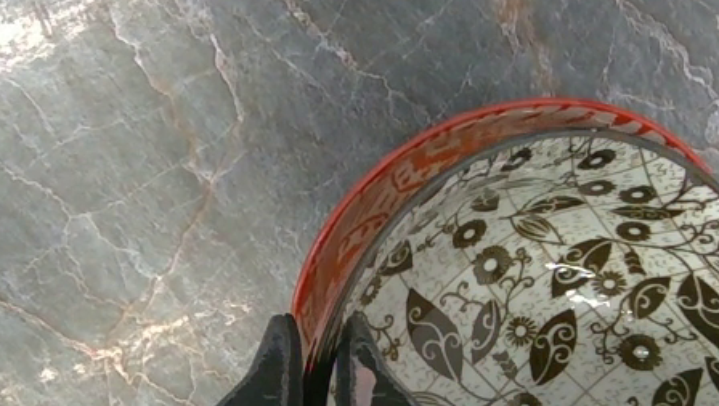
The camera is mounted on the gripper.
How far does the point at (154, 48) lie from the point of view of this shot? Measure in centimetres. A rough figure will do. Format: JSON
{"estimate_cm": 19}
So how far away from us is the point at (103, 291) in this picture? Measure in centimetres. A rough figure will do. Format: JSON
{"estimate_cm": 21}
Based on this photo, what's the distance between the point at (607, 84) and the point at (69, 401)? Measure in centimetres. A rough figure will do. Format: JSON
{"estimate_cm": 20}
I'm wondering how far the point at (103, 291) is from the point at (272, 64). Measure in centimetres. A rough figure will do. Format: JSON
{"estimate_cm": 9}
